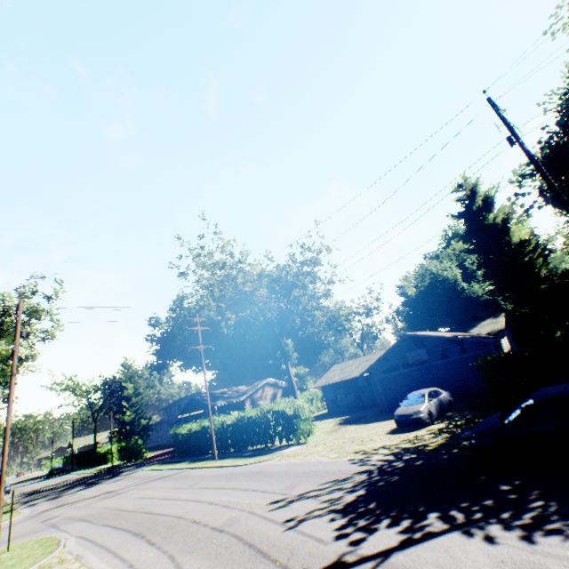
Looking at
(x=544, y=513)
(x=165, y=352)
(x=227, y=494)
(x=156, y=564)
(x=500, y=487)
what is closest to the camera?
(x=544, y=513)

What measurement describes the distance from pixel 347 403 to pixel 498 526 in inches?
1173

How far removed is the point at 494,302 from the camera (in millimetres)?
45000

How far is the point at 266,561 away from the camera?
253 inches

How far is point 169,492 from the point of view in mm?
15609

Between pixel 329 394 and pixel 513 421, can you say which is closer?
pixel 513 421

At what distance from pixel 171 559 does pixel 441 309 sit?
53.7m

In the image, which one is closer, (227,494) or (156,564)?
(156,564)

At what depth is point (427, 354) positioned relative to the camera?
23.1 m

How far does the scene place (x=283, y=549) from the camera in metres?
6.73

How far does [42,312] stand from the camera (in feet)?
95.7

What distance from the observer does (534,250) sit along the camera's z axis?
3281 cm

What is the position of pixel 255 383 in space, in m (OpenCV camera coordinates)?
(-4.82, 16.53, 47.44)

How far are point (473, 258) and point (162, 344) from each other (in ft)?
257

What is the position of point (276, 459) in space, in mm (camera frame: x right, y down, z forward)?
(-506, 10468, 17047)

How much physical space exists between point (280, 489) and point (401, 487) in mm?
5025

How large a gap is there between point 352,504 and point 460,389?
17.6 metres

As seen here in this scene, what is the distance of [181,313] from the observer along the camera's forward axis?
73.1 m

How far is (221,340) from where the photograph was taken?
226ft

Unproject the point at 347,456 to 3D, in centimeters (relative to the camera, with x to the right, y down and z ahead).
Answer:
(296, 811, 1341)

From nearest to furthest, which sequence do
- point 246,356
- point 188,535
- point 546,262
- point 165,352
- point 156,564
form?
point 156,564 < point 188,535 < point 546,262 < point 246,356 < point 165,352

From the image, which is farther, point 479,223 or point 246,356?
point 246,356

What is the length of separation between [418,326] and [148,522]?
56.4 metres
